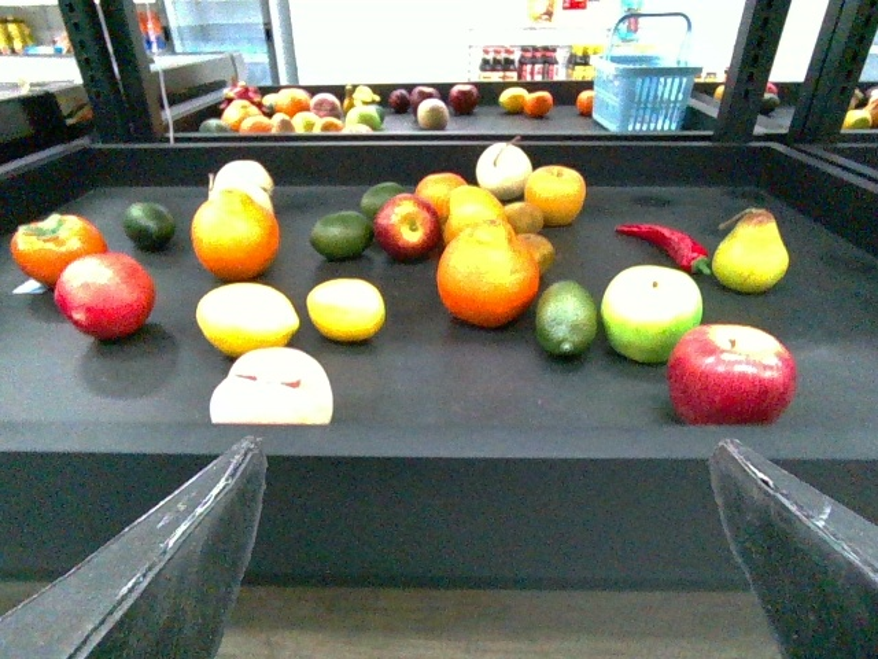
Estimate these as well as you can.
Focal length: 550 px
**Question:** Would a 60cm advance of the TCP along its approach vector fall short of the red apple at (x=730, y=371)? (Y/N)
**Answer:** N.

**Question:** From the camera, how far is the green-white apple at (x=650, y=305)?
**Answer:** 48.1cm.

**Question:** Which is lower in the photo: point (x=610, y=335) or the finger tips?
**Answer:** The finger tips.

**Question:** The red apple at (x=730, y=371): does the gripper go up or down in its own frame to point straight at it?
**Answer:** Down.

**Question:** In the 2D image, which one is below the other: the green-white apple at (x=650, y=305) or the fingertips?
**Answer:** The fingertips.

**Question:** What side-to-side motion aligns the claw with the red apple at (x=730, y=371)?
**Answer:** Right 19.2cm.

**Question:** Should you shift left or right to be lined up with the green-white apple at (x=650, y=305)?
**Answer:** Right.

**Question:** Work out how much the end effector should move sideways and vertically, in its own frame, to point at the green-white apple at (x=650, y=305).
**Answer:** Right 17.7cm / down 14.8cm.

